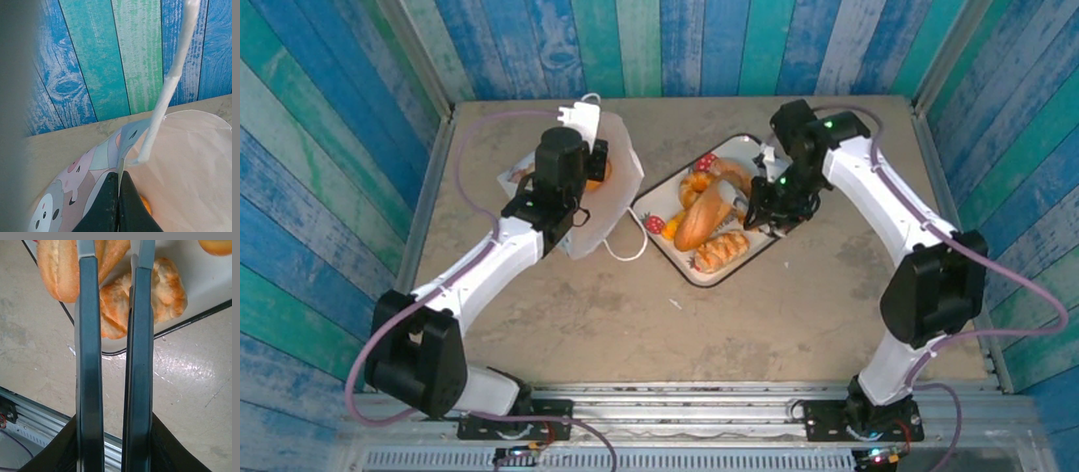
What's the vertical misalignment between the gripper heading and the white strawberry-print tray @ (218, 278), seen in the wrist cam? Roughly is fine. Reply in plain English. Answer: Just 2 inches up.
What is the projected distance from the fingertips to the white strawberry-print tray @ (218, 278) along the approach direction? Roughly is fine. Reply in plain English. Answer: Something like 5 inches.
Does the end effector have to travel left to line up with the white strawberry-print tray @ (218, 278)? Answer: no
